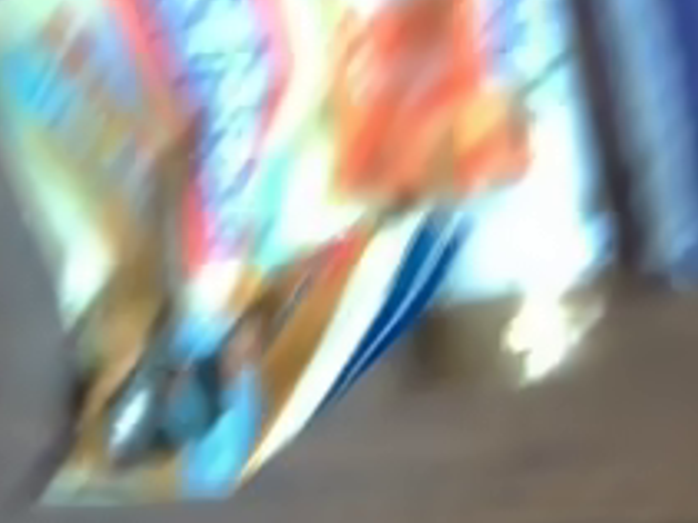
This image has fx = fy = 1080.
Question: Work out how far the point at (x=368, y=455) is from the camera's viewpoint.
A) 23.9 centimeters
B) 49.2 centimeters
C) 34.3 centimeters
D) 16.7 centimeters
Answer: C

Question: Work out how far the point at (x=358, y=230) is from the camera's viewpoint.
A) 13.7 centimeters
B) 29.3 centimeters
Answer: B

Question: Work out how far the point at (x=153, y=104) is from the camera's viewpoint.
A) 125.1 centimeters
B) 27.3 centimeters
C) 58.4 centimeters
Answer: B

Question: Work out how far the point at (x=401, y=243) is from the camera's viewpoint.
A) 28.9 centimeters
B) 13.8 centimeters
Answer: A

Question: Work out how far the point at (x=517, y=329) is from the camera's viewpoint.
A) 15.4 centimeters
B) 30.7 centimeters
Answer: B

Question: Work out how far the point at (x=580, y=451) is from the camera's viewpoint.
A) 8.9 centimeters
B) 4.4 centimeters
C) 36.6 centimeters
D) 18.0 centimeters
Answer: C

